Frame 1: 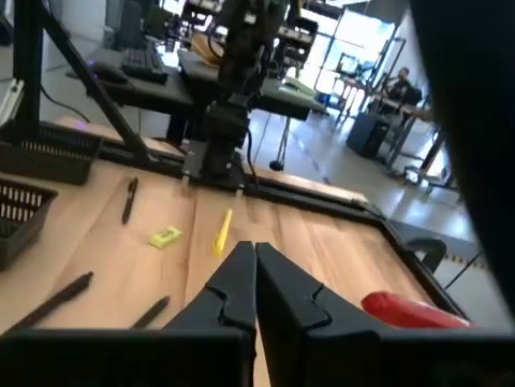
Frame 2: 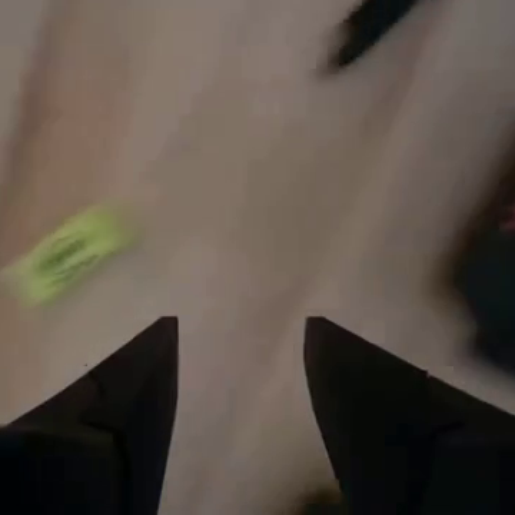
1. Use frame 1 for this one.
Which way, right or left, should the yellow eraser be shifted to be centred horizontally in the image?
right
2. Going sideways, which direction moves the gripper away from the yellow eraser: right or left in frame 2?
right
